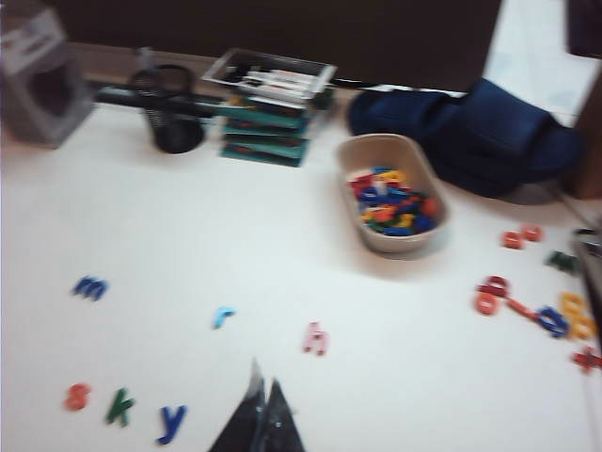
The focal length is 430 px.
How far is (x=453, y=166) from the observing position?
0.56 m

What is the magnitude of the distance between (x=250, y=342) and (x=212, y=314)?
0.183 ft

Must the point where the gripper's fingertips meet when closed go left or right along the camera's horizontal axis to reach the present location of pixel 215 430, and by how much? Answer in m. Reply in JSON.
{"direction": "left", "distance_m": 0.072}

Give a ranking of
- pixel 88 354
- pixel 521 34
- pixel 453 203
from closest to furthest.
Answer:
pixel 88 354 < pixel 453 203 < pixel 521 34

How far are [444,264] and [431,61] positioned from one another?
0.35 m

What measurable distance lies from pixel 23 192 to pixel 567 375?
0.70m

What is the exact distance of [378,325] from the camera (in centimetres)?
45.1

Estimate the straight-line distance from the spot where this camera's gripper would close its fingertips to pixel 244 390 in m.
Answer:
0.34

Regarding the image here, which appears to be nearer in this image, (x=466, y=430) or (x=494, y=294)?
(x=466, y=430)

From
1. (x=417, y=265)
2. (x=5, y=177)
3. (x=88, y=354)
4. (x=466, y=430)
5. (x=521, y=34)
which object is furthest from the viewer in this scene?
(x=521, y=34)

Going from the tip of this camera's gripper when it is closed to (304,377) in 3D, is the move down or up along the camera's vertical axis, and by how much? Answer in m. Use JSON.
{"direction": "down", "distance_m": 0.111}

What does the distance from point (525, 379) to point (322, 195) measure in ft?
1.04

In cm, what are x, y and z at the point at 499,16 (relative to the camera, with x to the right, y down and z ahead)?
(27.1, -29.2, 60.2)

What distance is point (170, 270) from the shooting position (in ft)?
1.66

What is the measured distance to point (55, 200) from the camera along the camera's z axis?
0.59m

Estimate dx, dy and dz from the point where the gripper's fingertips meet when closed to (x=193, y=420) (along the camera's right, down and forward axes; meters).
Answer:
(-0.094, 0.141, 0.297)

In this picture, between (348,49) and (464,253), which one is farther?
(348,49)

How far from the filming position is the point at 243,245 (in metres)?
0.53

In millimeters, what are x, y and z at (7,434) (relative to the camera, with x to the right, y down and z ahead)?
(-272, 191, 387)

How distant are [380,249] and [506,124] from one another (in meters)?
0.21

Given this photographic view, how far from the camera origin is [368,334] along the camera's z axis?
1.459ft

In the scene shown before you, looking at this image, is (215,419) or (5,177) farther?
(5,177)

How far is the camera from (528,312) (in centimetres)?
45.1

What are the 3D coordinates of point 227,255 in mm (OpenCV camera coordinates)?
(-96, 38, 520)

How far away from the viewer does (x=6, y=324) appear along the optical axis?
0.47 metres

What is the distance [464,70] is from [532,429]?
20.32 inches

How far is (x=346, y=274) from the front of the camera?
0.50 m
